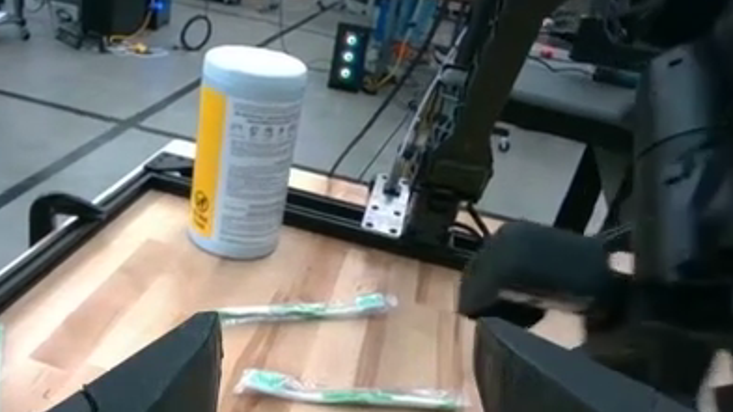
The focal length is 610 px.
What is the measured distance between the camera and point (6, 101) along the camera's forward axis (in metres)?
3.109

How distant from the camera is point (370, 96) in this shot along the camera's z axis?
15.034ft

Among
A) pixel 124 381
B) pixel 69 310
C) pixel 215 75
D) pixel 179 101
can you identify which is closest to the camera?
pixel 124 381

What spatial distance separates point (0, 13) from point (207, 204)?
426.4 centimetres

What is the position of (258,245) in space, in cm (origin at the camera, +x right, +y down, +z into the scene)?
(-12.3, 4.4, 67.1)

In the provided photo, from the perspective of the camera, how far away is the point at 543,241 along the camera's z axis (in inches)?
8.69

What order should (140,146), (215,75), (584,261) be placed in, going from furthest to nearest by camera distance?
(140,146) → (215,75) → (584,261)

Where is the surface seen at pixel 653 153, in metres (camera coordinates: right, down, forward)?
(0.118, -0.021, 0.267)

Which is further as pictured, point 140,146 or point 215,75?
point 140,146

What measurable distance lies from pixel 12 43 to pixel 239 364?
4.348 meters

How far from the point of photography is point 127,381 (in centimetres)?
7.4

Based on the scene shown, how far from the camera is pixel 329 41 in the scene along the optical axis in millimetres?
5310

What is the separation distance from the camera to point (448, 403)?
52.8 centimetres

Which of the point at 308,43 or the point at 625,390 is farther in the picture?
the point at 308,43

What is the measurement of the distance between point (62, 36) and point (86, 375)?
4.575m

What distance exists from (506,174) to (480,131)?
2936mm

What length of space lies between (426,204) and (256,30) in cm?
479.2

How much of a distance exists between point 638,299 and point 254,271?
1.579ft

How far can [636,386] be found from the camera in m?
0.082

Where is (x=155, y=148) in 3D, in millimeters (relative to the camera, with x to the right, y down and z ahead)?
(-1076, -295, 2989)

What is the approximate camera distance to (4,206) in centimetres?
221.1

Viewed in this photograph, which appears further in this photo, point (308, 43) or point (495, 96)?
point (308, 43)

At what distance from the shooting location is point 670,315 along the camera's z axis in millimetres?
223
